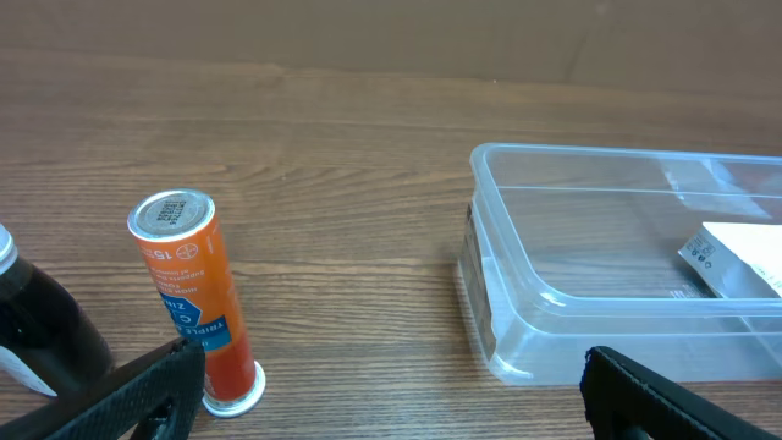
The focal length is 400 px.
* **end effector lateral offset to the dark bottle at <44, 336>:** left: 0.150 metres
* **the orange tube at <193, 293> left or right of hand:** left
* **the dark bottle at <44, 336> forward offset from fingertips along the tool axis:** 0.060 metres
* **fingertips to the orange tube at <193, 293> along approach axis:** 0.048 metres
